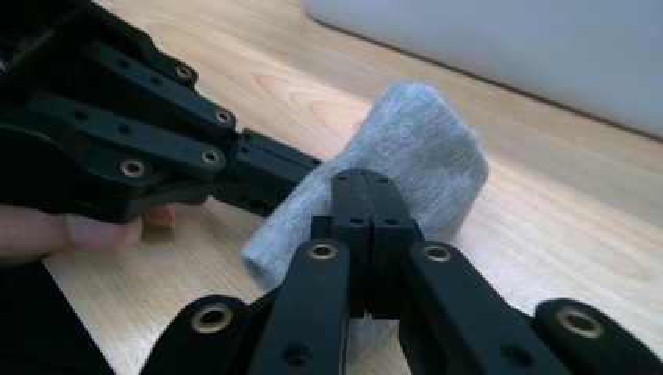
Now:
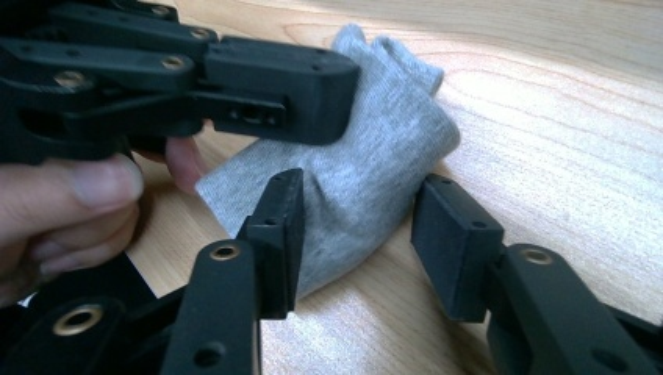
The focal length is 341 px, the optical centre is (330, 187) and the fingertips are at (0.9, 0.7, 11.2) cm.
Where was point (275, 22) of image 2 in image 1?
[249, 70]
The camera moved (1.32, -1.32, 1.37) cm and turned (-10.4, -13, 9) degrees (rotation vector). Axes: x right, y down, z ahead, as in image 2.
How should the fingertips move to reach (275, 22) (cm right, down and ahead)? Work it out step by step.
In image 1: (249, 70)
Lens distortion: small
Without the rotation = (249, 70) rotated by (10.4, 13, -9) degrees = (302, 10)
Shift in x = 302 - 275 = 27 px
Pixels from centre = 302 - 330 = -28 px
Depth = (focal length · move right - pixels from centre · move ahead) / shift = (341 · 1.32 - (-28) · 1.37) / 27 = (450.12 - (-38.36)) / 27 = 488.48 / 27 = 18.1 cm
Right of the camera = (x - centre x) · depth / focal length = (275 - 330) · 18.1 / 341 = -2.9 cm
Down from the camera = (y - centre y) · depth / focal length = (22 - 187) · 18.1 / 341 = -8.8 cm
Offset = (right, down, depth) - fingertips = (-2.9, -8.8, 18.1) - (0.9, 0.7, 11.2) = (-3.8, -9.5, 6.9) cm
Is that point where the fingertips would close? no
